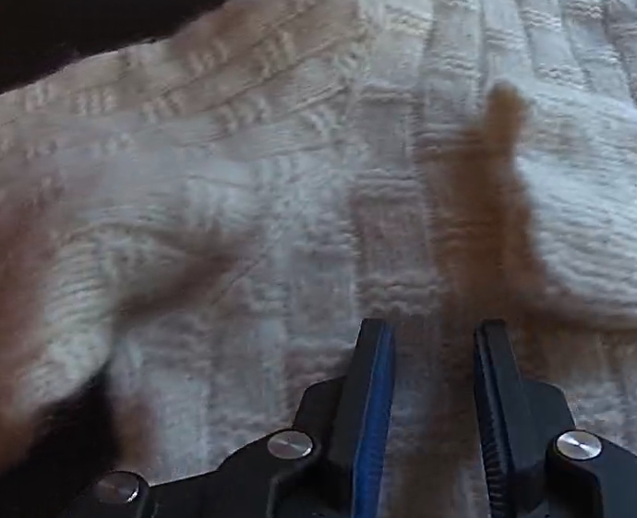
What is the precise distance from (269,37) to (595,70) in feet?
0.40

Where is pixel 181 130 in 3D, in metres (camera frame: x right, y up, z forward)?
(-0.040, 0.036, 0.159)

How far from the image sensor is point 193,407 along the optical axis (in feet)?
0.39

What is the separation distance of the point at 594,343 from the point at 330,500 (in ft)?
0.28

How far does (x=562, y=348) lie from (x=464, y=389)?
0.088 feet

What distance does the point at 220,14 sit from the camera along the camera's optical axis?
180mm

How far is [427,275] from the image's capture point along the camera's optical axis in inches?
5.41

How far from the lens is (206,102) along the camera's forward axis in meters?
0.17

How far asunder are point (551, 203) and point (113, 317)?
0.11 m

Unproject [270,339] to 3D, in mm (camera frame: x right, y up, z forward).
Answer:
(-11, -18, 129)

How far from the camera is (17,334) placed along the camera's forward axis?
107 mm

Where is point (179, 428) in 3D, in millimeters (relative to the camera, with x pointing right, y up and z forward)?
(-31, -36, 116)

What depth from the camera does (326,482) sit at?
0.08m

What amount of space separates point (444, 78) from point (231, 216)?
0.09 meters

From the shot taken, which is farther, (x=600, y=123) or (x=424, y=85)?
(x=424, y=85)

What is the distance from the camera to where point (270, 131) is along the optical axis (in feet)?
0.53

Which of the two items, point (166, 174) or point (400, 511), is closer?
point (400, 511)

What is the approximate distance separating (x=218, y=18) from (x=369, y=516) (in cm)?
16.1

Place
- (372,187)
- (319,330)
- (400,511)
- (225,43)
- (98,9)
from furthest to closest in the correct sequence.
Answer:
(98,9) → (225,43) → (372,187) → (319,330) → (400,511)

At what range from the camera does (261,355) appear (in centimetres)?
12.7

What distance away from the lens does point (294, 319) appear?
131 mm

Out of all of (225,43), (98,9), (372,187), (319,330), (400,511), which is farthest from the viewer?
(98,9)
